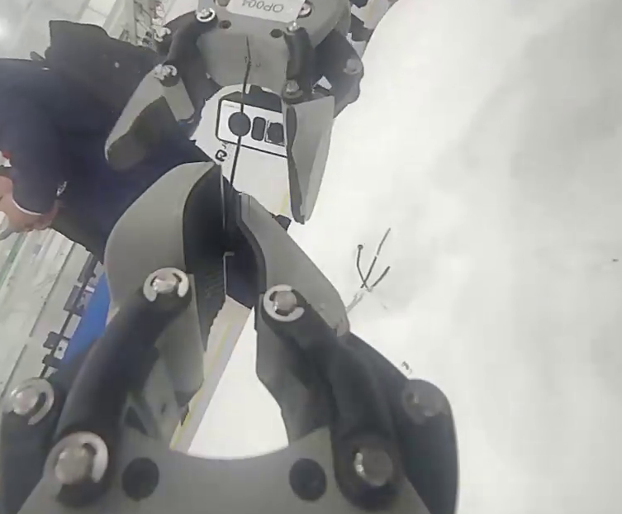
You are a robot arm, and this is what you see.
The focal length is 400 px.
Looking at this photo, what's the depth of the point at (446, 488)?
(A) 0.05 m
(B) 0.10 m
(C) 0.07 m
C
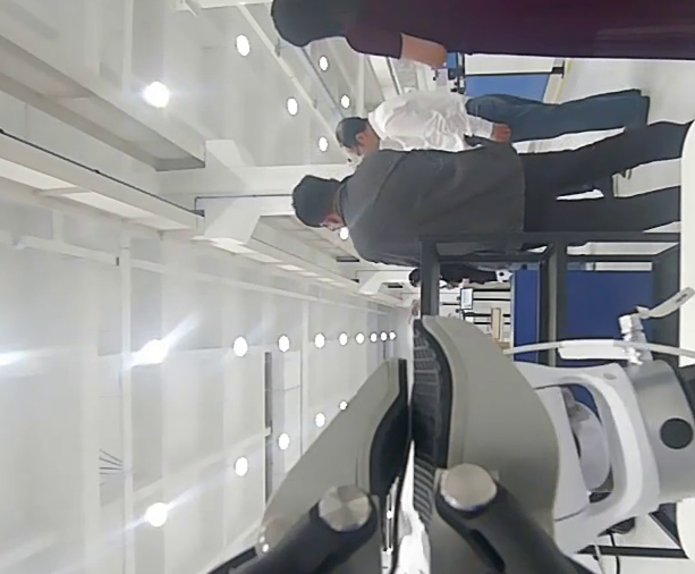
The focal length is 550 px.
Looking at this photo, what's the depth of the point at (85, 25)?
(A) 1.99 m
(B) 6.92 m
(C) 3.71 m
C
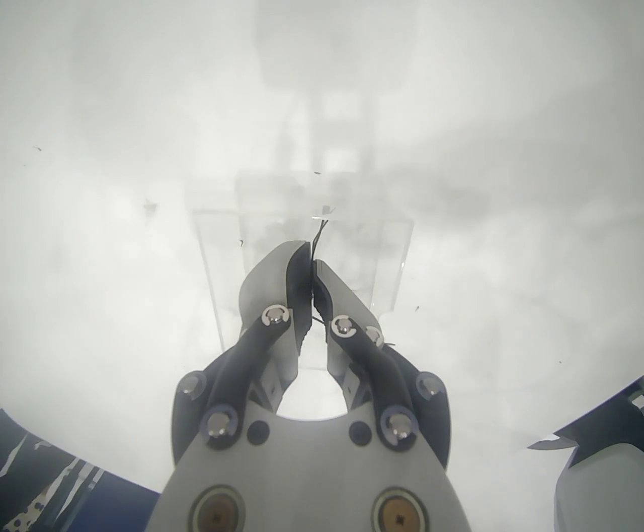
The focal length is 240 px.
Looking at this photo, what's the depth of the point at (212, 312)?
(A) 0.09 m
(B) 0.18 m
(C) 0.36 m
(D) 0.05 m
B
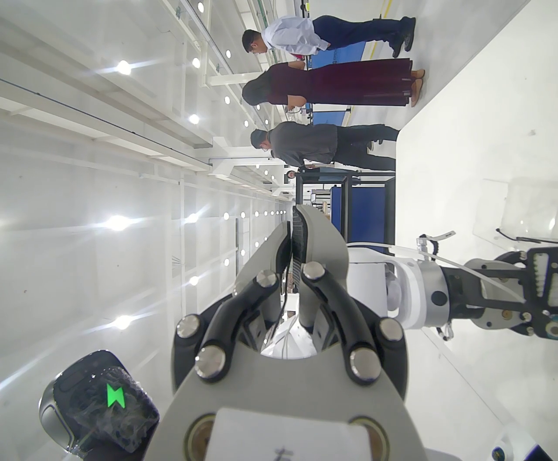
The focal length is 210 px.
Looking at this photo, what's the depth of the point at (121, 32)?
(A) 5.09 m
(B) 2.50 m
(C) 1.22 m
B
